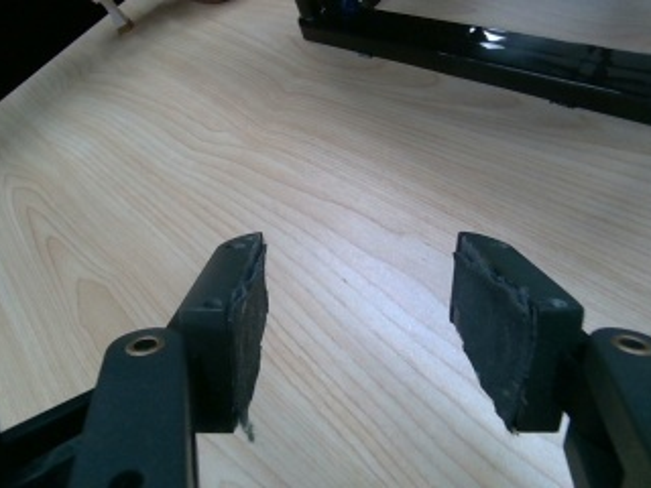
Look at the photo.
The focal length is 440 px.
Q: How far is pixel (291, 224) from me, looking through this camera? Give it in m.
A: 0.232 m.
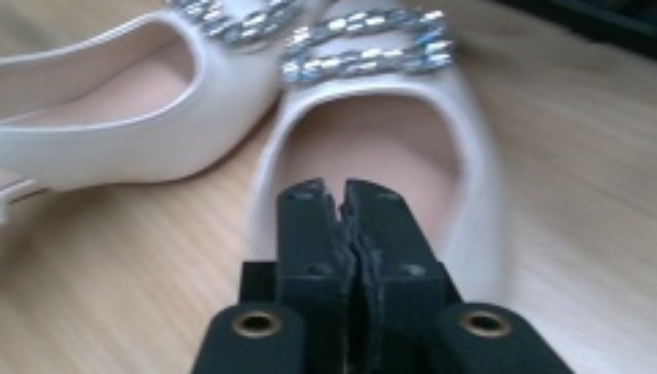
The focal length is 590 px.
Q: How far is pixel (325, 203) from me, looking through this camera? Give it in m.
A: 0.100 m.
